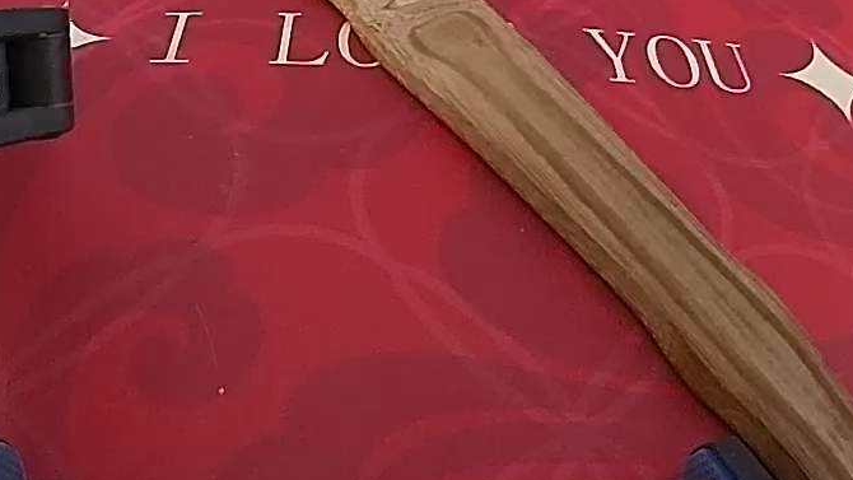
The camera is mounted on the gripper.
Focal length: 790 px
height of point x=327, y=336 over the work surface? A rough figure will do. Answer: Relative to the work surface, the height of point x=327, y=336 is 0 centimeters.
